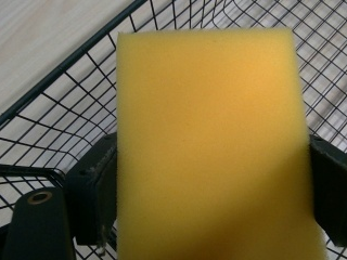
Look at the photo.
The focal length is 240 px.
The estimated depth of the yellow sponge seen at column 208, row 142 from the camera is 3.1 inches.
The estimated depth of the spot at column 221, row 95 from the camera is 3.2 inches.
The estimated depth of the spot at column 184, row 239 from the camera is 2.9 inches.
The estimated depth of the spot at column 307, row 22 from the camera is 7.1 inches.
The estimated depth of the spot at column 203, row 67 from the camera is 3.2 inches.
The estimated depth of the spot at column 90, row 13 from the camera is 7.5 inches.
